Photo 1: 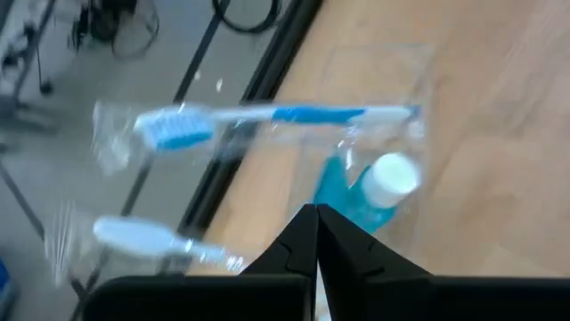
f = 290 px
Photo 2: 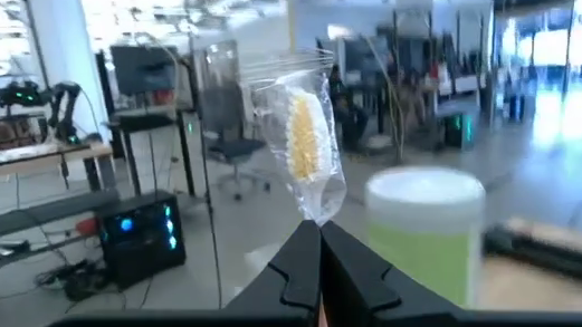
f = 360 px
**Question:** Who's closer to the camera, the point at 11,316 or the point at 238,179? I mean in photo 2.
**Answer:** the point at 11,316

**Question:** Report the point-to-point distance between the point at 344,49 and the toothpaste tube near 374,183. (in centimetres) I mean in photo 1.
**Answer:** about 15.2 cm

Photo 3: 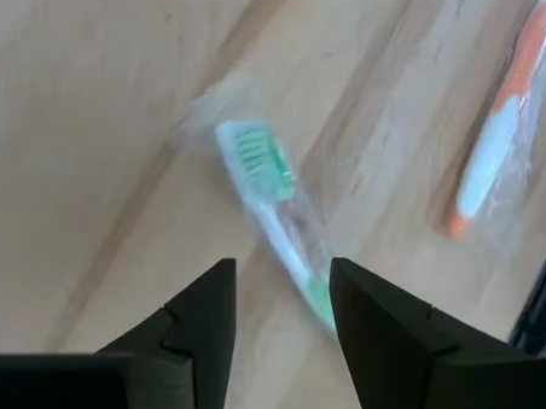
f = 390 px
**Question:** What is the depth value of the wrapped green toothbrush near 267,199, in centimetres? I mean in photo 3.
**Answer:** about 14.2 cm

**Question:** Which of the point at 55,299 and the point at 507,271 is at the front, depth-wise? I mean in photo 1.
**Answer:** the point at 507,271

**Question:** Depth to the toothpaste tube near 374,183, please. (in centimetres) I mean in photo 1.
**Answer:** about 14.0 cm

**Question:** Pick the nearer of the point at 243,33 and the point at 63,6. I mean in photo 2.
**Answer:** the point at 63,6

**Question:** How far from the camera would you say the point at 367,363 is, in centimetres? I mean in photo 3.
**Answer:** about 8.3 cm

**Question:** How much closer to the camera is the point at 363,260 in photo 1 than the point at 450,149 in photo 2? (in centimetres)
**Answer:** 426.0 cm

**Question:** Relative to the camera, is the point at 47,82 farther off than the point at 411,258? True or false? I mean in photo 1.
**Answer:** true

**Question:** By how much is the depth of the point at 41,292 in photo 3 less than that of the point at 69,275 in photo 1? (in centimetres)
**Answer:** 168.4 cm

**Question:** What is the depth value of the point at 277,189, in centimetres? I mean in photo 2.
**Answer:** about 367.8 cm

